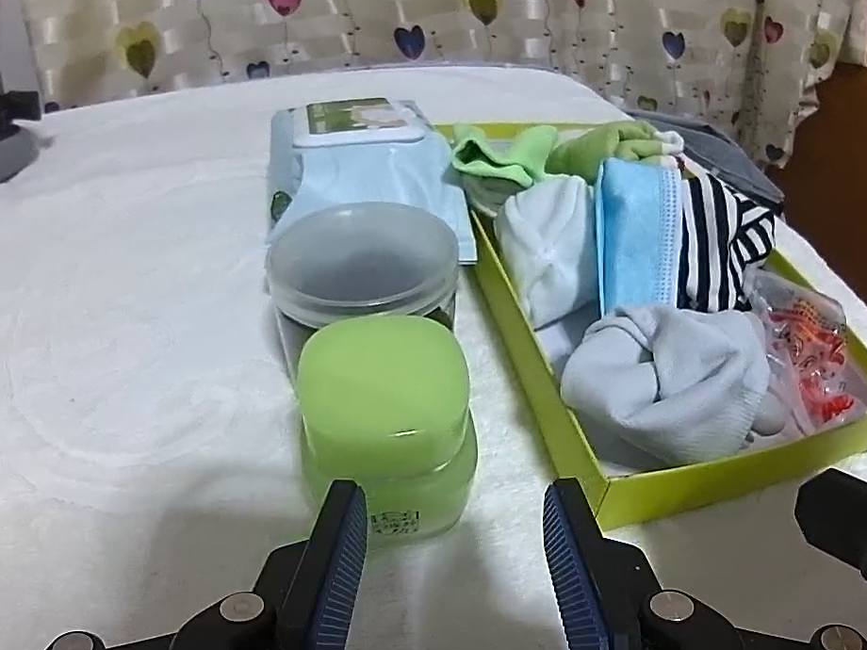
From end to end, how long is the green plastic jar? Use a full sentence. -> End to end, the green plastic jar spans about 6.8 cm.
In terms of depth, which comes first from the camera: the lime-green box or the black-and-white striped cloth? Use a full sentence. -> Out of the lime-green box and the black-and-white striped cloth, closest to the camera is the lime-green box.
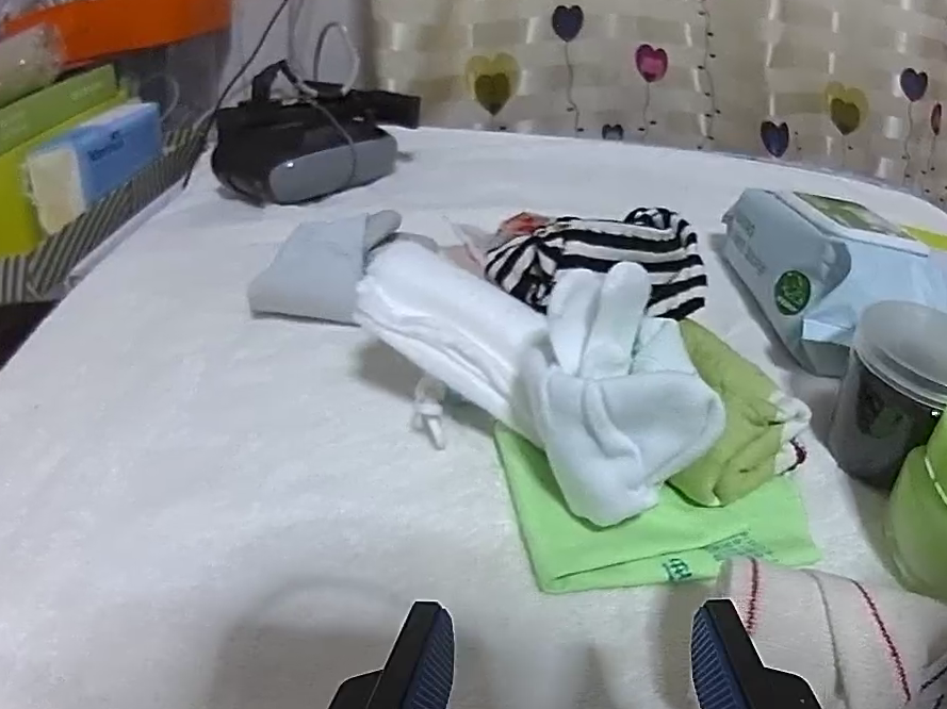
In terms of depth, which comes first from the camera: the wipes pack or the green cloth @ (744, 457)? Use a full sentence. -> Out of the wipes pack and the green cloth @ (744, 457), closest to the camera is the green cloth.
